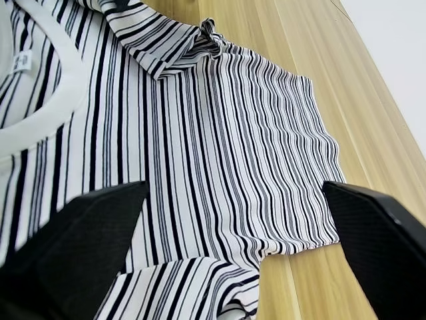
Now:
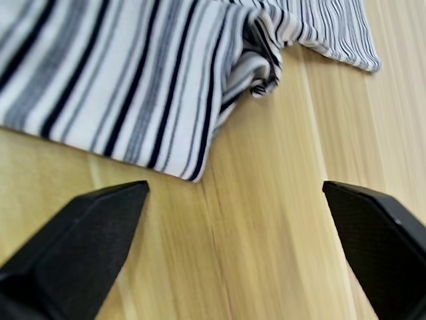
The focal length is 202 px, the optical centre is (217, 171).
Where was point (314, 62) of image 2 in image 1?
[298, 257]
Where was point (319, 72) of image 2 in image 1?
[304, 265]
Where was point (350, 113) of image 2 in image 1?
[340, 299]
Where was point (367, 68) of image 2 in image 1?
hidden
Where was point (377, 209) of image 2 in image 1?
on the gripper
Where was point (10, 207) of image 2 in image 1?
out of view
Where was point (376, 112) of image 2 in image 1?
hidden
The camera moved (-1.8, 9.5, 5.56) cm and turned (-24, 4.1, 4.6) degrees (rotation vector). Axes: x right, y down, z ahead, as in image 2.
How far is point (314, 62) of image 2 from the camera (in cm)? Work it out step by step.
Same point in image 1: (298, 257)
Lens distortion: small
Corrected for the turn = (298, 257) rotated by (24, -4.1, -4.6) degrees = (279, 161)
Shift in y = 161 − 62 = 99 px
Pixels from centre = 161 − 171 = -10 px
Depth = (focal length × move down − pixels from centre × move ahead) ÷ shift = (202 × 9.5 − (-10) × 5.56) ÷ 99 = (1919 − (-55.6)) ÷ 99 = 1974.6 ÷ 99 = 19.9 cm
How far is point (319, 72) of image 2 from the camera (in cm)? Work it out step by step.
Same point in image 1: (304, 265)
Lens distortion: small
Corrected for the turn = (304, 265) rotated by (24, -4.1, -4.6) degrees = (284, 168)
Shift in y = 168 − 72 = 96 px
Pixels from centre = 168 − 171 = -3 px
Depth = (focal length × move down − pixels from centre × move ahead) ÷ shift = (202 × 9.5 − (-3) × 5.56) ÷ 96 = (1919 − (-16.68)) ÷ 96 = 1935.68 ÷ 96 = 20.2 cm
